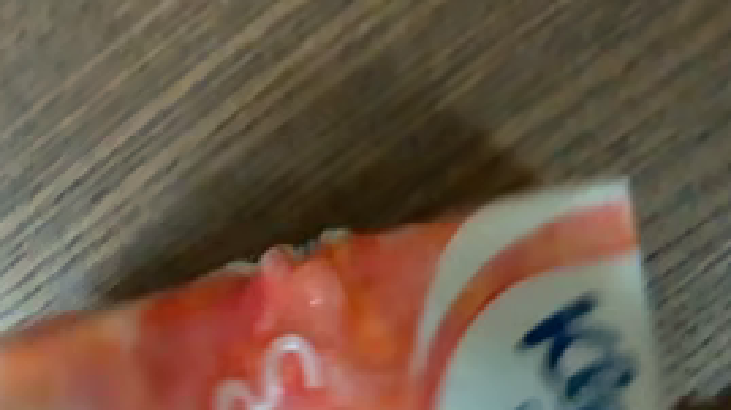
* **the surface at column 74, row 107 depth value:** 11.8 centimetres
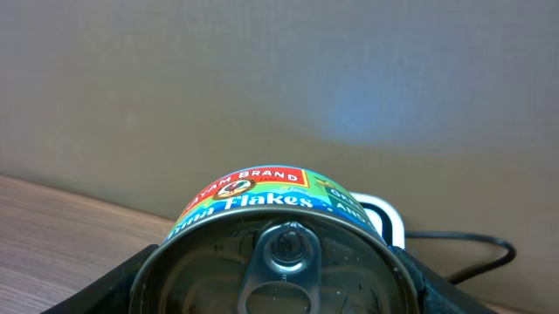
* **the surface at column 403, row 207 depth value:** 23.2 centimetres
